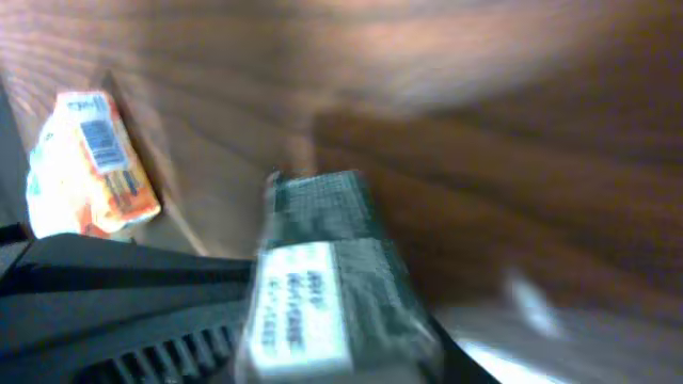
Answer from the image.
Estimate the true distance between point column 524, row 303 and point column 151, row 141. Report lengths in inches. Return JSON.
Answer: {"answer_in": 6.8}
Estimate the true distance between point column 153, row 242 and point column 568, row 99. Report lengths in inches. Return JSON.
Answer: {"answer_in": 8.6}
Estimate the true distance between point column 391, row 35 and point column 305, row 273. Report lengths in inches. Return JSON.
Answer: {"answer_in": 2.2}
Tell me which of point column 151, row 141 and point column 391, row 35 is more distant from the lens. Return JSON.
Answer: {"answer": "point column 151, row 141"}
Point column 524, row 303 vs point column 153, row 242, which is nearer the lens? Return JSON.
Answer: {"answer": "point column 524, row 303"}
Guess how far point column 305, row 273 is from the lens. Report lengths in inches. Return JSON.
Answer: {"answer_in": 2.4}
